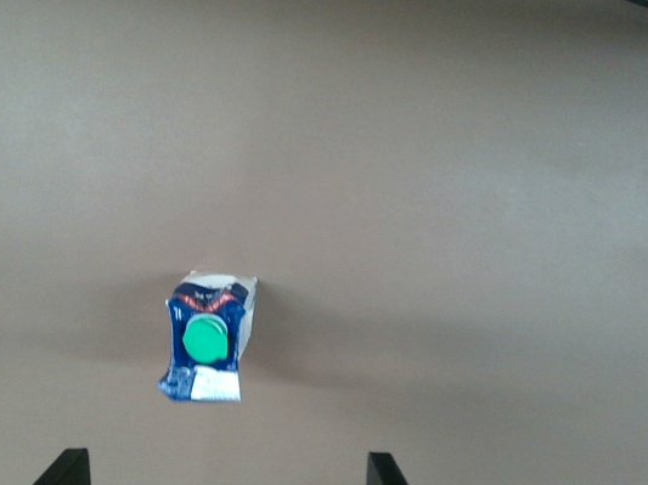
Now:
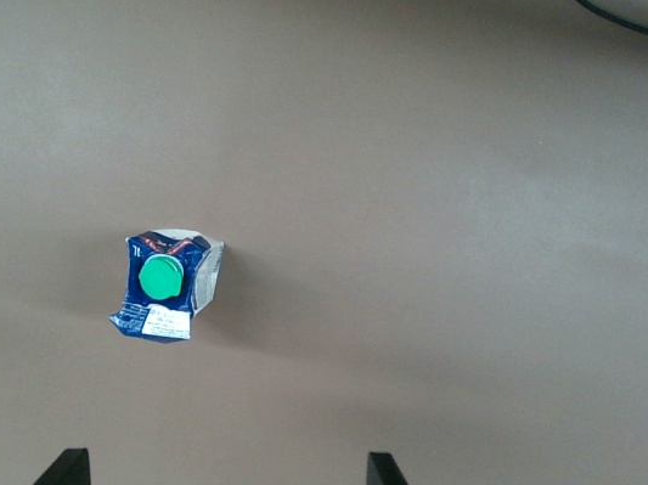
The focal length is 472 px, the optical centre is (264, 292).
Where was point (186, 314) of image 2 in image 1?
[234, 374]
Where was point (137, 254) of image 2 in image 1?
[179, 317]
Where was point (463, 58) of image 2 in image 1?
[492, 65]
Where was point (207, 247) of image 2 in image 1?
[245, 295]
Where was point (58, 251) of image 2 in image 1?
[91, 301]
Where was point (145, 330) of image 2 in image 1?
[194, 394]
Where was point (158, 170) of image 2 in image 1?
[185, 211]
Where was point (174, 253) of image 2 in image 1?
[215, 310]
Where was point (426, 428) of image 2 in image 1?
[480, 448]
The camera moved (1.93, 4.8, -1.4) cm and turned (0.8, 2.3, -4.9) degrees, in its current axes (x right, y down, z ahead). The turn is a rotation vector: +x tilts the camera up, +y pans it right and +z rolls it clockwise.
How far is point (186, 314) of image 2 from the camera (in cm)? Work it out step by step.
In image 1: (234, 374)
Lens distortion: small
With the camera's turn undone = (234, 374) rotated by (-0.8, -2.3, 4.9) degrees = (208, 377)
Parallax in y = 377 - 314 = 63 px
Pixels from centre = 377 - 292 = 85 px
Depth = (focal length * move down - pixels from centre * move ahead) / parallax = (472 * 4.8 - 85 * (-1.4)) / 63 = (2265.6 - (-119)) / 63 = 2384.6 / 63 = 37.9 cm
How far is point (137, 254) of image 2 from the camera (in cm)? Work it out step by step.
In image 1: (179, 317)
Lens distortion: small
With the camera's turn undone = (179, 317) rotated by (-0.8, -2.3, 4.9) degrees = (157, 316)
Parallax in y = 316 - 254 = 62 px
Pixels from centre = 316 - 292 = 24 px
Depth = (focal length * move down - pixels from centre * move ahead) / parallax = (472 * 4.8 - 24 * (-1.4)) / 62 = (2265.6 - (-33.6)) / 62 = 2299.2 / 62 = 37.1 cm
